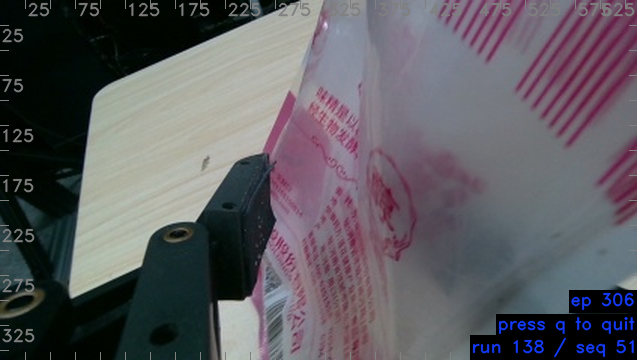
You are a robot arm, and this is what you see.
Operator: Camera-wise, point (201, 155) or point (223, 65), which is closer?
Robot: point (201, 155)
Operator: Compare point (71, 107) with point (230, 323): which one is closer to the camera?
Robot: point (230, 323)
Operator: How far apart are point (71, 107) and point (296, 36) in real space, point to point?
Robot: 1145 mm
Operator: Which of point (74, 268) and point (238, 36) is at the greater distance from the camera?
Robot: point (238, 36)
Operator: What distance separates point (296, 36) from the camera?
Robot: 361 mm
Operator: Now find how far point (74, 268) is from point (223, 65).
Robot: 240 mm
